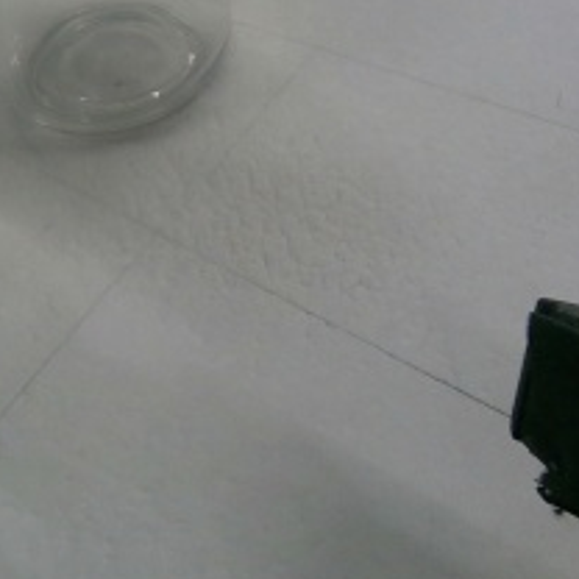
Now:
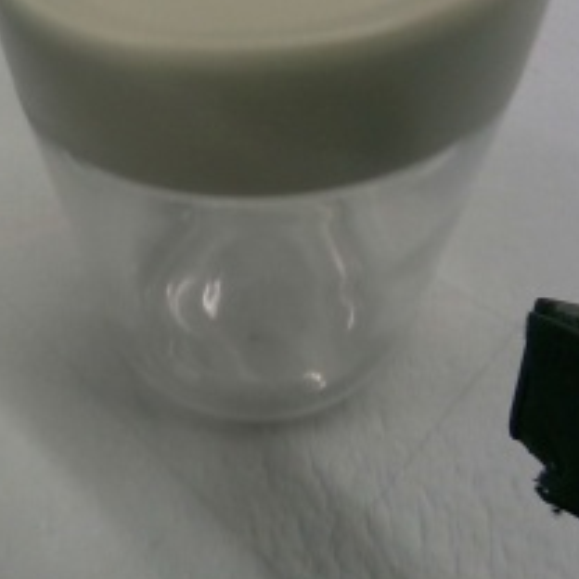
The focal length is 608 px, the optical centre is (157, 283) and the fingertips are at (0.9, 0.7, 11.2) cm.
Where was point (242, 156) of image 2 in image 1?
out of view
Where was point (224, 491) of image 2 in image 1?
[98, 184]
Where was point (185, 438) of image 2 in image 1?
[65, 157]
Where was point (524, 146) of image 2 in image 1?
out of view
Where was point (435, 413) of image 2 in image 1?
[256, 109]
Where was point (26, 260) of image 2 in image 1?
out of view
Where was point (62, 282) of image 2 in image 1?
out of view
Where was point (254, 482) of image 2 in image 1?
[122, 175]
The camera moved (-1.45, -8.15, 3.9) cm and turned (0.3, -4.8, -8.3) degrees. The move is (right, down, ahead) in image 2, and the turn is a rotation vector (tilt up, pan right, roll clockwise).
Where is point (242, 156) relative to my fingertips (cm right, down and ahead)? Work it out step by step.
In image 1: out of view, so can't triangulate
Depth by eye ~ 13.8 cm
Right of the camera = (x - centre x) * depth / focal length = (242 - 157) * 13.8 / 608 = 1.9 cm
Down from the camera = (y - centre y) * depth / focal length = (156 - 283) * 13.8 / 608 = -2.9 cm
Offset = (right, down, depth) - fingertips = (1.9, -2.9, 13.8) - (0.9, 0.7, 11.2) = (1.0, -3.6, 2.6) cm
Is that point where the fingertips would close? no
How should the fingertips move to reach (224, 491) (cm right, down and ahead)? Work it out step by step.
In image 1: (98, 184)
Lens distortion: small
Corrected for the turn = (98, 184) rotated by (-0.3, 4.8, 8.3) degrees = (164, 184)
Shift in y = 184 - 491 = -307 px
Pixels from centre = 184 - 283 = -99 px
Depth = (focal length * move down - pixels from centre * move ahead) / shift = (608 * (-8.15) - (-99) * 3.9) / (-307) = (-4955.2 - (-386.1)) / (-307) = -4569.1 / (-307) = 14.9 cm
Right of the camera = (x - centre x) * depth / focal length = (224 - 157) * 14.9 / 608 = 1.6 cm
Down from the camera = (y - centre y) * depth / focal length = (491 - 283) * 14.9 / 608 = 5.1 cm
Offset = (right, down, depth) - fingertips = (1.6, 5.1, 14.9) - (0.9, 0.7, 11.2) = (0.7, 4.4, 3.7) cm
Is that point where the fingertips would close? no
